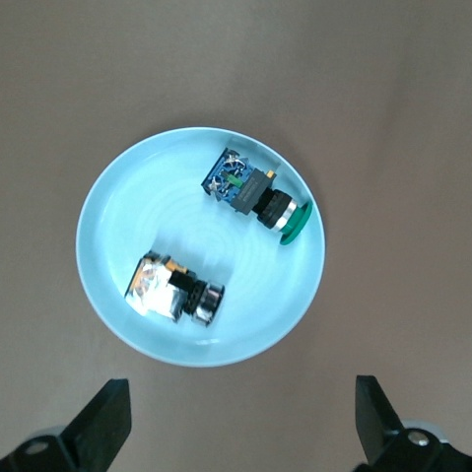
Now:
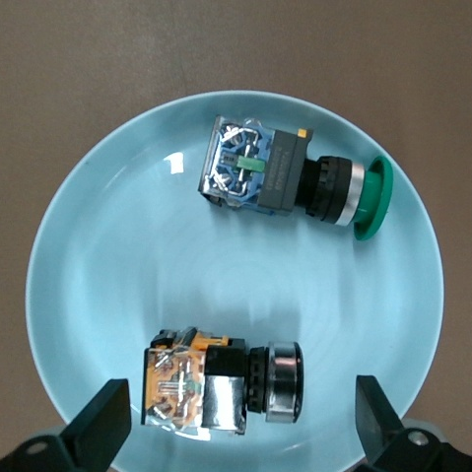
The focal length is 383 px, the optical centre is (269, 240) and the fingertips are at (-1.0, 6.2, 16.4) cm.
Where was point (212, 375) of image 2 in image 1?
[171, 285]
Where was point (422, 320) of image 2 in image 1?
[300, 300]
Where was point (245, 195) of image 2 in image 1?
[225, 197]
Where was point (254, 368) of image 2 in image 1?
[195, 290]
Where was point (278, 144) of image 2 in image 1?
[253, 176]
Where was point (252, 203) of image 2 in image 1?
[227, 202]
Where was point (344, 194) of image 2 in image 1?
[280, 215]
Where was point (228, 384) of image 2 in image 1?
[178, 293]
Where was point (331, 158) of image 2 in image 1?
[281, 193]
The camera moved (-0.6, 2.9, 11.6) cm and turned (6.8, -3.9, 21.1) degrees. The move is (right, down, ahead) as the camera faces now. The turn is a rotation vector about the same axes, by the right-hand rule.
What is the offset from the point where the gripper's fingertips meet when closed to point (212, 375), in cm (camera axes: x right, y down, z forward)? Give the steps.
Same point in image 1: (171, 285)
Lens distortion: small
Corrected for the turn = (171, 285) rotated by (-6.8, 3.9, -21.1) degrees = (227, 358)
Shift in y = 358 − 375 = -17 px
Pixels from centre = 358 − 240 = 118 px
Depth = (focal length × move down − pixels from centre × move ahead) / shift = (383 × 2.9 − 118 × 11.6) / (-17) = (1110.7 − 1368.8) / (-17) = -258.1 / (-17) = 15.2 cm
Right of the camera = (x − centre x) × depth / focal length = (212 − 269) × 15.2 / 383 = -2.3 cm
Down from the camera = (y − centre y) × depth / focal length = (375 − 240) × 15.2 / 383 = 5.4 cm
From the fingertips = (right, down, depth) − fingertips = (-2.3, 5.4, 15.2) − (-1.0, 6.2, 16.4) = (-1.3, -0.8, -1.2) cm
Between the fingers? yes
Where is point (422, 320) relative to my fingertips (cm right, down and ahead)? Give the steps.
Same point in image 1: (300, 300)
Lens distortion: small
Corrected for the turn = (300, 300) rotated by (-6.8, 3.9, -21.1) degrees = (356, 327)
Shift in x = 356 − 422 = -66 px
Pixels from centre = 356 − 269 = 87 px
Depth = (focal length × move right − pixels from centre × move ahead) / shift = (383 × (-0.6) − 87 × 11.6) / (-66) = (-229.8 − 1009.2) / (-66) = -1239 / (-66) = 18.8 cm
Right of the camera = (x − centre x) × depth / focal length = (422 − 269) × 18.8 / 383 = 7.5 cm
Down from the camera = (y − centre y) × depth / focal length = (320 − 240) × 18.8 / 383 = 3.9 cm
From the fingertips = (right, down, depth) − fingertips = (7.5, 3.9, 18.8) − (-1.0, 6.2, 16.4) = (8.5, -2.3, 2.4) cm
Between the fingers? no
